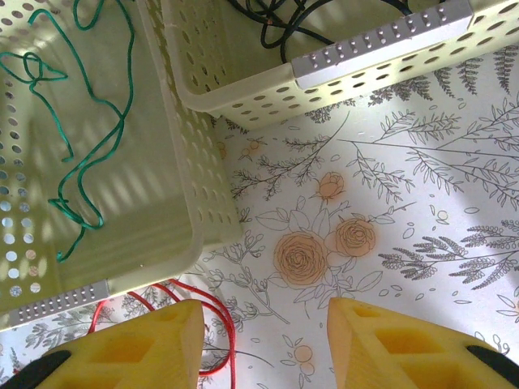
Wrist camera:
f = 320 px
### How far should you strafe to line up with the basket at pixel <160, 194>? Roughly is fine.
From here, 3 inches left.

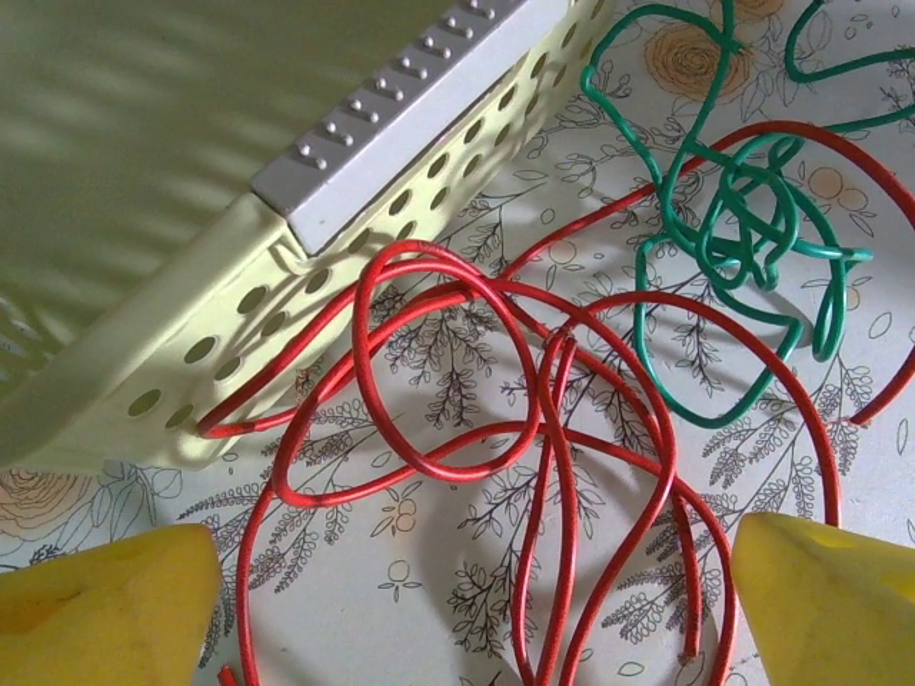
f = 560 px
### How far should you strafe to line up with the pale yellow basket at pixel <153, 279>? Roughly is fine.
From here, 2 inches left.

